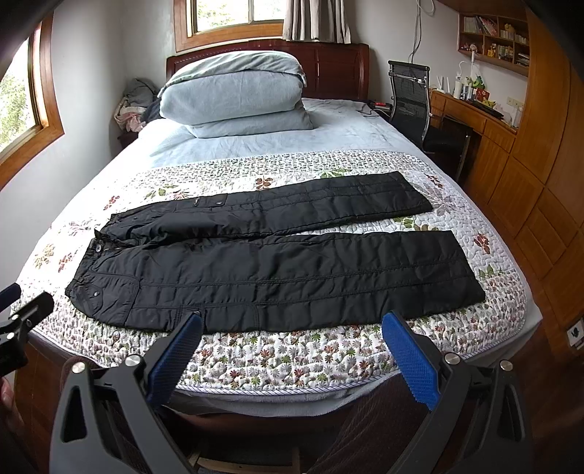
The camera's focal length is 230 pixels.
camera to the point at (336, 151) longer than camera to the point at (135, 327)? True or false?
True.
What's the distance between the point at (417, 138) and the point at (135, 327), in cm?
About 172.1 cm.
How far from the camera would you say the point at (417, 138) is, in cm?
About 123.0 cm.
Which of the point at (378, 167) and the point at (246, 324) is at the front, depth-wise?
The point at (246, 324).
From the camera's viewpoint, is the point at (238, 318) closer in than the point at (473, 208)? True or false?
True.
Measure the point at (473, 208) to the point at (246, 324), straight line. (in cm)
About 82.7 cm.
